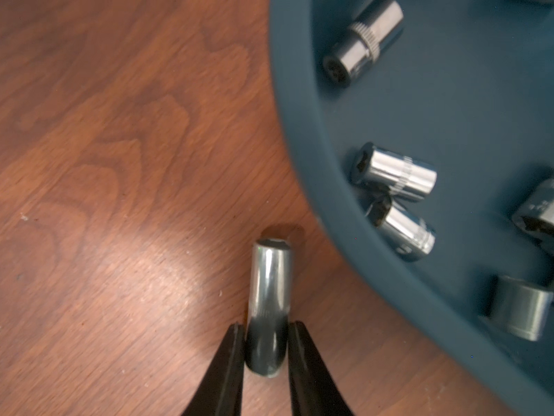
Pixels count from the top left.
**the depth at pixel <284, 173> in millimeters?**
99 mm

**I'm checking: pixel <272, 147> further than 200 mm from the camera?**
No

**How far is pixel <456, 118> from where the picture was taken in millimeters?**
100 mm

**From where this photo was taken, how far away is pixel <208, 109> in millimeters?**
94 mm

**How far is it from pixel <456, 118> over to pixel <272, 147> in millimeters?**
79 mm

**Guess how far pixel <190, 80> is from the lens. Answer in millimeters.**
92 mm

